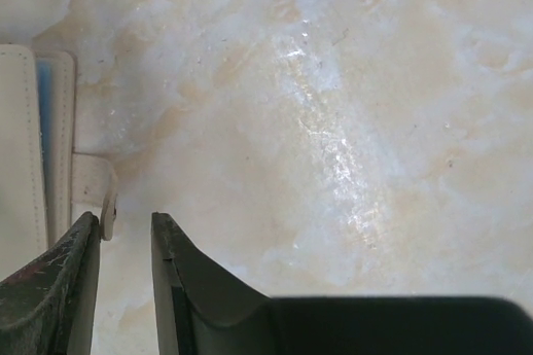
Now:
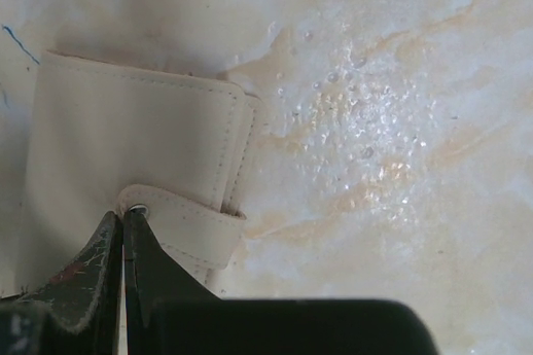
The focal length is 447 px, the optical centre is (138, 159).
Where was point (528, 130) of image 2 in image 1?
[282, 39]
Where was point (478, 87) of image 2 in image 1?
[235, 11]
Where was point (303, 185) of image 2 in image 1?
[122, 122]
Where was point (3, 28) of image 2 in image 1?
out of view
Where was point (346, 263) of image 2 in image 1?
[175, 185]
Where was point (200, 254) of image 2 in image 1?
[46, 198]
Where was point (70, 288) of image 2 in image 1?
on the gripper
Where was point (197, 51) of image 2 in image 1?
[11, 23]
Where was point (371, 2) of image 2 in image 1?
out of view
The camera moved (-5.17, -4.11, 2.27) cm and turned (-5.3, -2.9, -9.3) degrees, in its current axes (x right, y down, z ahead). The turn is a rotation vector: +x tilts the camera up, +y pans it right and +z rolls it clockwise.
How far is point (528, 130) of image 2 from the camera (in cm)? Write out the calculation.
Match in image 1: (282, 39)
Lens distortion: too large to triangulate
Depth by eye: about 13.7 cm
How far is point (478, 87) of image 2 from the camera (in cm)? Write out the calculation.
Match in image 1: (235, 11)
Lens distortion: too large to triangulate
Depth by eye: about 13.7 cm
